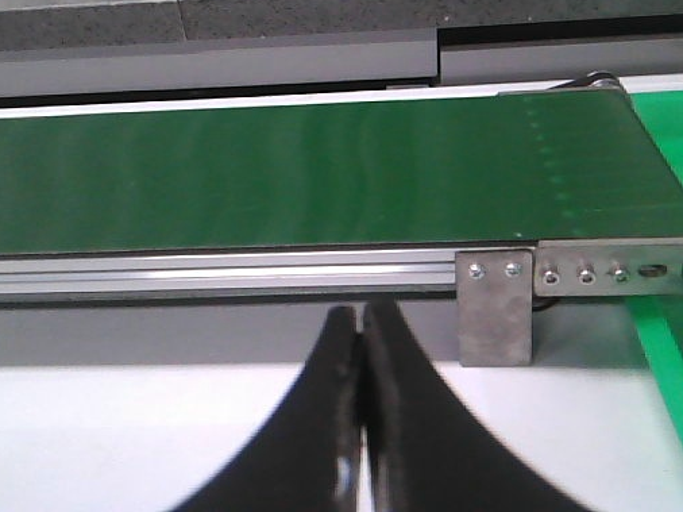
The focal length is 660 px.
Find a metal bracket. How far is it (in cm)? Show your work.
Position in the image: (493, 278)
Endpoints: (458, 307), (531, 307)
Span in pixels = 531 - 458 = 73 px
True span ~ 3.2 cm
Distance from the camera = focal length * true span / span in pixels = 660 * 3.2 / 73 = 28.9 cm
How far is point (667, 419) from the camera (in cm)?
28.3
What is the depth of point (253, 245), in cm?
30.1
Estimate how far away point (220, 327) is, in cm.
36.5
